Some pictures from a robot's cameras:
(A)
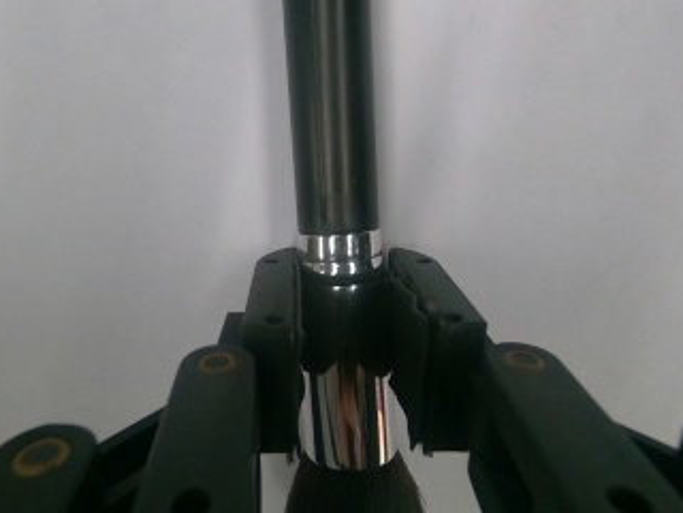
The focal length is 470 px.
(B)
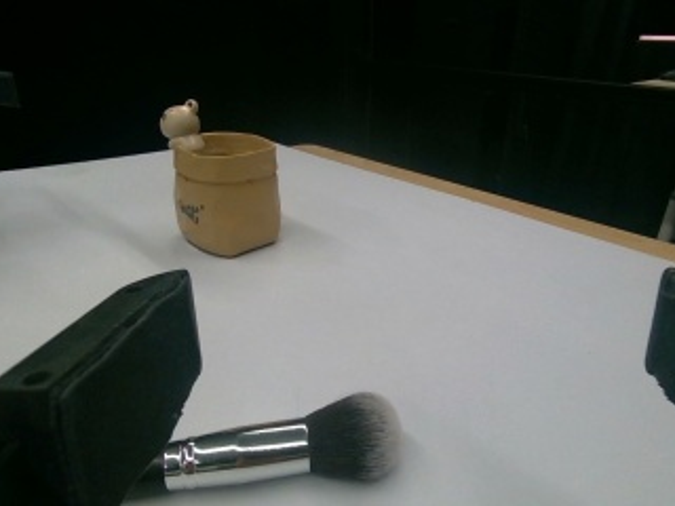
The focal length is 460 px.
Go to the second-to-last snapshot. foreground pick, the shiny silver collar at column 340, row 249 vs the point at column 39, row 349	the shiny silver collar at column 340, row 249
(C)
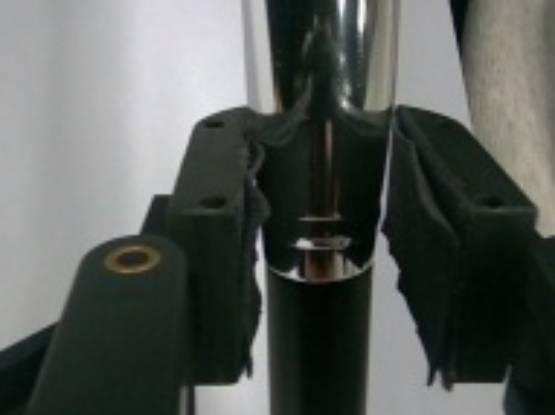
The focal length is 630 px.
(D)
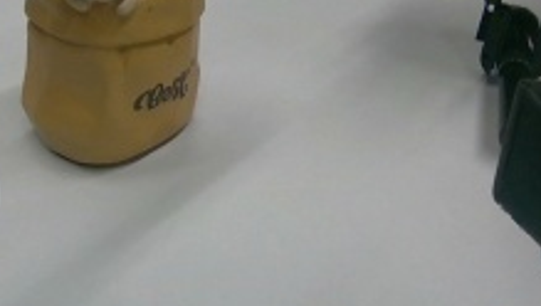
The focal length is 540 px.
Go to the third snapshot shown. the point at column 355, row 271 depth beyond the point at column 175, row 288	2.5 cm
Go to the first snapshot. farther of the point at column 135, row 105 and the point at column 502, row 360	the point at column 135, row 105
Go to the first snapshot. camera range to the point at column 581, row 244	11.5 cm
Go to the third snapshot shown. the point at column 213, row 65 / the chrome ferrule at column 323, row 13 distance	12.0 cm
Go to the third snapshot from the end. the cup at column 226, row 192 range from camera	33.1 cm
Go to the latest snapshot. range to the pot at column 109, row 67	20.8 cm
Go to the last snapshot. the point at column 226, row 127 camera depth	27.5 cm
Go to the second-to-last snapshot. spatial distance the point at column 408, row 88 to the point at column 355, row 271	12.7 cm
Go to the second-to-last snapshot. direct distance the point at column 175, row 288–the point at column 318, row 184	2.7 cm
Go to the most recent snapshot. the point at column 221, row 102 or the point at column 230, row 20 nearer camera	the point at column 221, row 102
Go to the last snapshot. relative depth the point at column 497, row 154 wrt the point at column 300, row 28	-10.1 cm
